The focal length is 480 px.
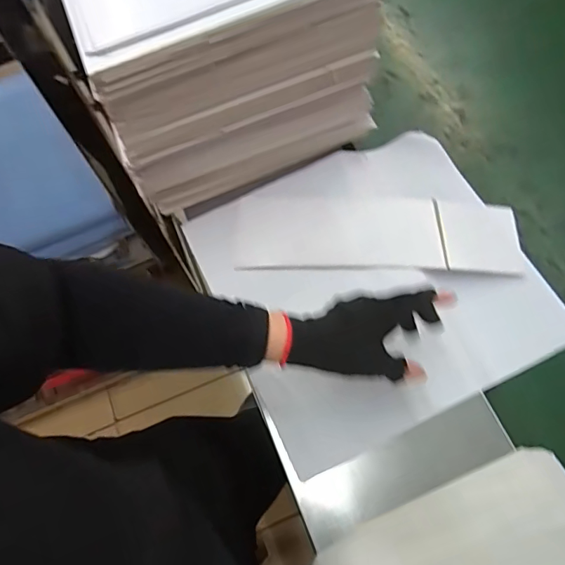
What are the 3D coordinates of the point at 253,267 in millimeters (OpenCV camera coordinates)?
(-35, -18, 595)

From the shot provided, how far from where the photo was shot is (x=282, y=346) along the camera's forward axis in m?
0.421

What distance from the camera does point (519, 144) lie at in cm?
69.1

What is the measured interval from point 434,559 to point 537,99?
25.83 inches

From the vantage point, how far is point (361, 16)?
498mm

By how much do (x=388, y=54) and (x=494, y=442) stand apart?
0.589 meters

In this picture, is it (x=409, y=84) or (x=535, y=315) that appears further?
(x=409, y=84)

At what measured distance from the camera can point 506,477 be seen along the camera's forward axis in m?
0.466

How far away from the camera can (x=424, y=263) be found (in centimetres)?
58.0

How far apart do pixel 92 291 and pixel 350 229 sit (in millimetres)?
333

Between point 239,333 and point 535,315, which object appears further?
point 535,315

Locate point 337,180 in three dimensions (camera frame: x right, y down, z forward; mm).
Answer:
(74, -136, 644)

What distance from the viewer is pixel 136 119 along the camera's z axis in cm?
50.0

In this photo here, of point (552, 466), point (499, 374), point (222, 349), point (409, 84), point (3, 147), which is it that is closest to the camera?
point (222, 349)

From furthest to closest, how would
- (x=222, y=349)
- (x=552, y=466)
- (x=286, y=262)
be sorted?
1. (x=286, y=262)
2. (x=552, y=466)
3. (x=222, y=349)

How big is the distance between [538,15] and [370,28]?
48.5 centimetres

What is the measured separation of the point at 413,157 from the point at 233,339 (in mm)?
392

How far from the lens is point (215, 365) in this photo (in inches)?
16.58

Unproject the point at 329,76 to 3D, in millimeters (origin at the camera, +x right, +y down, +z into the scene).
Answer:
(52, -228, 543)

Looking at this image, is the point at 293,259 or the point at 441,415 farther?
the point at 293,259

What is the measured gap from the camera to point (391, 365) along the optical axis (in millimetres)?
436

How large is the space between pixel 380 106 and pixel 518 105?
0.687ft

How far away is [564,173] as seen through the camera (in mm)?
669
